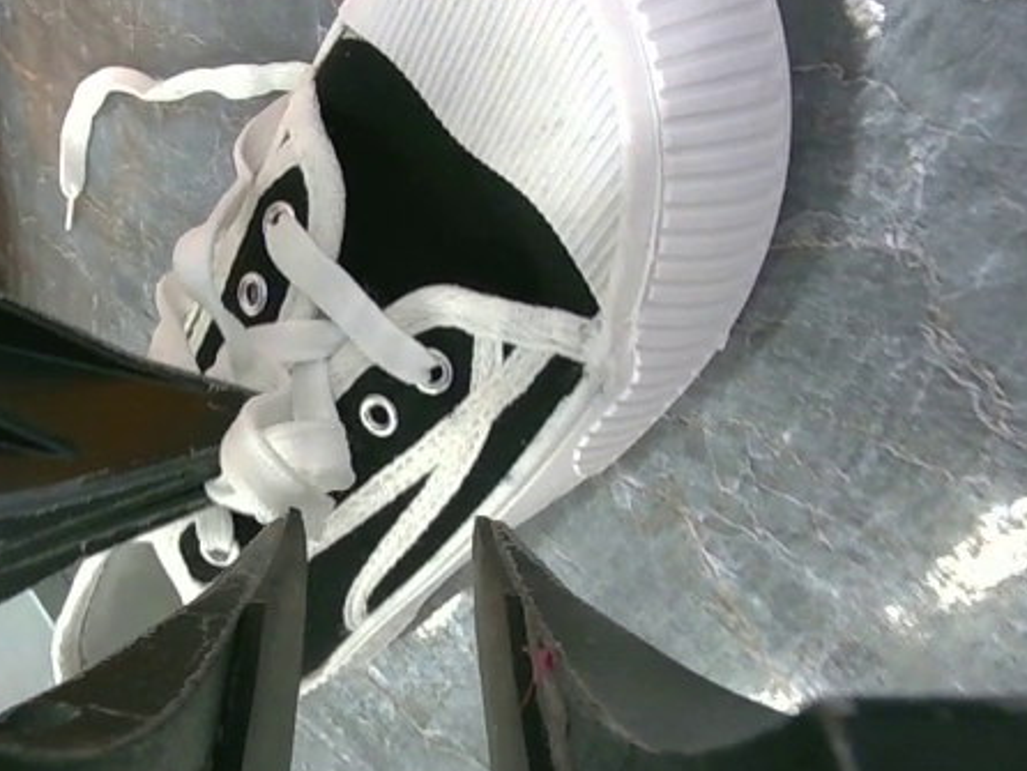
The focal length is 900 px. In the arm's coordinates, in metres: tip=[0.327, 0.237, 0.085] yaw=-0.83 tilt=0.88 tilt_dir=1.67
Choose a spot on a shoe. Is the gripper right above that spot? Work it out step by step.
Shoe: pixel (484, 240)
Where the gripper would land: (526, 467)
Error right in the image ≈ -0.008 m
Error up in the image ≈ 0.044 m
Image right, in the arm's axes = (cos(yaw), sin(yaw)) = (cos(-0.83), sin(-0.83)) = (0.675, -0.738)
Image up, in the arm's axes = (-sin(yaw), cos(yaw)) = (0.738, 0.675)
Move = error right × image right + error up × image up = -0.008 × (0.675, -0.738) + 0.044 × (0.738, 0.675) = (0.027, 0.036) m
Goal = tip + move = (0.327, 0.237) + (0.027, 0.036) = (0.354, 0.273) m
Length of the move = √(0.027² + 0.036²) = 0.045 m
Lined up (within 0.02 m)? 0.045 ≥ 0.02, so no
